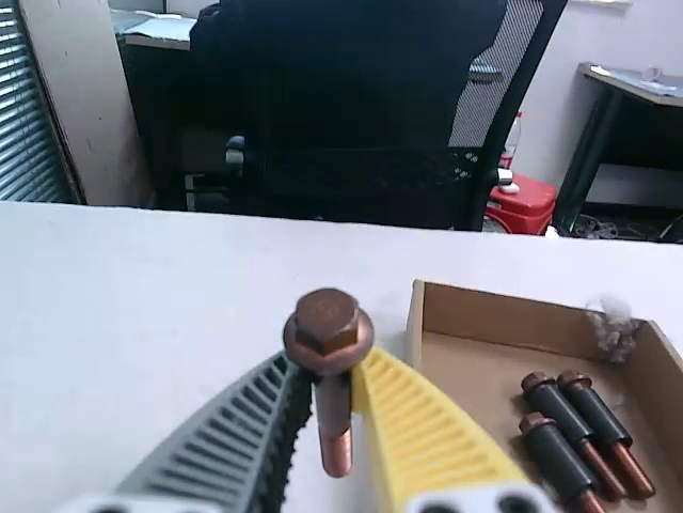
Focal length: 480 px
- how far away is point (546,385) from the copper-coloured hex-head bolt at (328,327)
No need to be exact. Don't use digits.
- Twenty-five centimetres
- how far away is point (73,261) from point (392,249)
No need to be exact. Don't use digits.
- Twenty-nine centimetres
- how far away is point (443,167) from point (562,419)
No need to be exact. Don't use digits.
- Fifty-nine centimetres
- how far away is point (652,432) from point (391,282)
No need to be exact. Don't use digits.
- Twenty-two centimetres
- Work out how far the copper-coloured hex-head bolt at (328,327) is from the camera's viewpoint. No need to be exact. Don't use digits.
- Eleven centimetres
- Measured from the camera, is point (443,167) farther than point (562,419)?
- Yes
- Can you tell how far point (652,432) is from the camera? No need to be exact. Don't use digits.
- Thirty-one centimetres
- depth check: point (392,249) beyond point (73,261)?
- Yes
